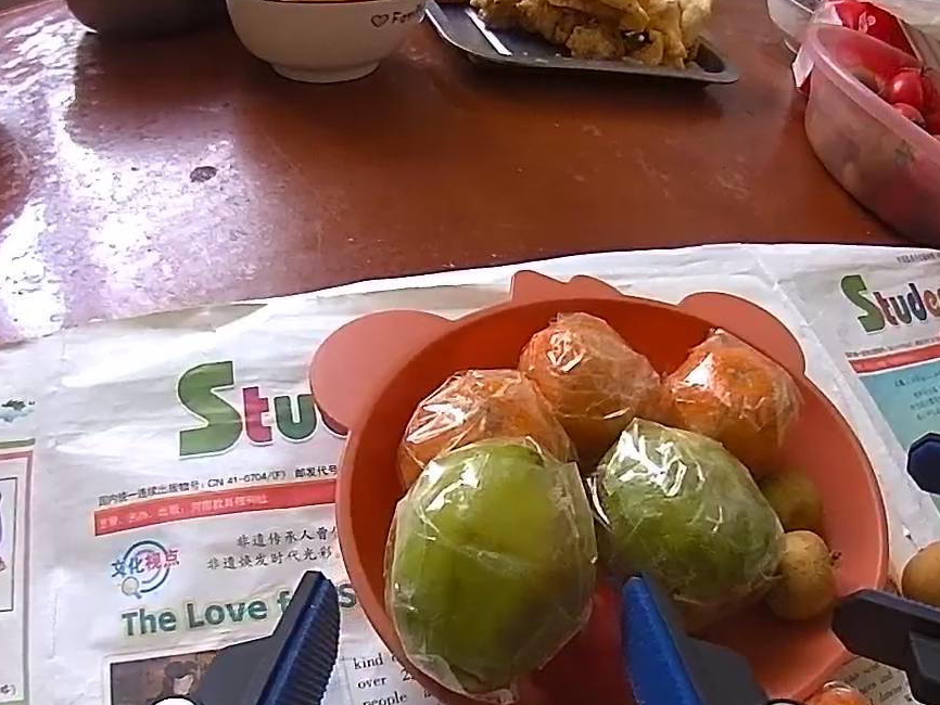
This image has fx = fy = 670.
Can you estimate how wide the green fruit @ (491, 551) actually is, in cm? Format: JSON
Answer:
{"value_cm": 3.9}
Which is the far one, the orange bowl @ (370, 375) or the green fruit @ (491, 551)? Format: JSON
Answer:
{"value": "orange bowl"}
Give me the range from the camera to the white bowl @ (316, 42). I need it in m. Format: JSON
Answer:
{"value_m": 0.284}
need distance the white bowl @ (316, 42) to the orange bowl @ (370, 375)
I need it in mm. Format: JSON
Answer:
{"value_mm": 214}
